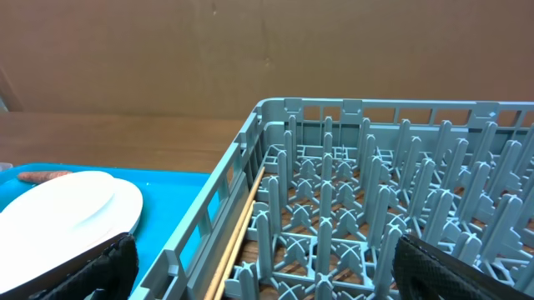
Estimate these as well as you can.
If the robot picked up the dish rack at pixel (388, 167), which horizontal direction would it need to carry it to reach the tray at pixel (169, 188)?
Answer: left
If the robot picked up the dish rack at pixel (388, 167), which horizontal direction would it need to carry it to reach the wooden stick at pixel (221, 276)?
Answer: left
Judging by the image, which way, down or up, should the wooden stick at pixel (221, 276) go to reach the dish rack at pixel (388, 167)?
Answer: up
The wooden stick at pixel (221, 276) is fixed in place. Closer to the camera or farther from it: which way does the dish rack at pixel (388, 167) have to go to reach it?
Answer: closer
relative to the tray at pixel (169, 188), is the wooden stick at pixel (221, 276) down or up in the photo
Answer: down
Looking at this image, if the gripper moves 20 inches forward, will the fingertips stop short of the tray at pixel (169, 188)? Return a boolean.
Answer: false
